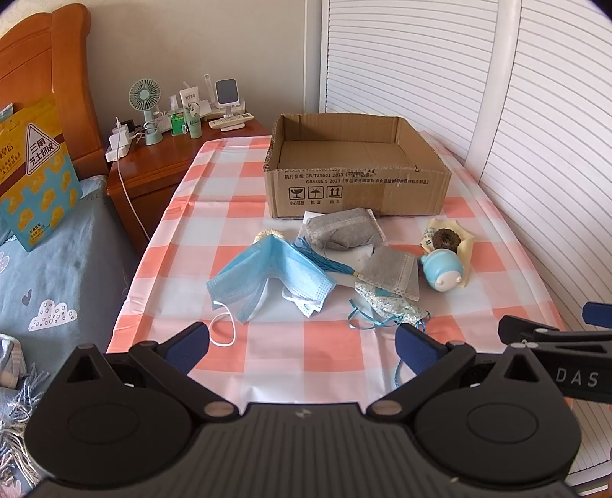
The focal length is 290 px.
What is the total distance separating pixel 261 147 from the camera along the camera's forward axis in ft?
1.848

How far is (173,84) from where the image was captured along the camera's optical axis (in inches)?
32.20

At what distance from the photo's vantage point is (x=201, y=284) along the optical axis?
1.060ft

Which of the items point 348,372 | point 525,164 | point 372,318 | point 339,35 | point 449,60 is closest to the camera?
point 348,372

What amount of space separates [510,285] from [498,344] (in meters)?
0.102

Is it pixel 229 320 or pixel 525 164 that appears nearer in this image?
pixel 229 320

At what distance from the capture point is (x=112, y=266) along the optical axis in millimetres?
569

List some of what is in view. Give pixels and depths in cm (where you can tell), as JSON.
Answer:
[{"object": "brown hair tie", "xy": [446, 238]}, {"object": "open cardboard box", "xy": [356, 192], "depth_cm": 36.7}, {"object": "yellow snack bag", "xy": [38, 169]}, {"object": "wooden nightstand", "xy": [153, 165], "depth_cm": 65.4}, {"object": "blue tassel", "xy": [321, 261]}, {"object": "small fan", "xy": [144, 96], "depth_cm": 65.8}]

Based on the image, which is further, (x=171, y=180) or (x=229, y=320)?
(x=171, y=180)

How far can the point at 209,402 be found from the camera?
6.1 cm

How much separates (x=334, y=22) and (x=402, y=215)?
882 mm

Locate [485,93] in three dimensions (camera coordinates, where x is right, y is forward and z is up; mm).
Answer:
(364, 412, 327)

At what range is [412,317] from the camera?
258 mm

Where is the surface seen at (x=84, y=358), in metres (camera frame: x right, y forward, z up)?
(-0.071, 0.068, -0.033)

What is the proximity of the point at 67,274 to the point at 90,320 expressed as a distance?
0.127 m

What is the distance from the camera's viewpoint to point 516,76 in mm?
333

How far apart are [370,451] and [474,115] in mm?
687

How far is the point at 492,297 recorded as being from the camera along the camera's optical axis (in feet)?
0.967
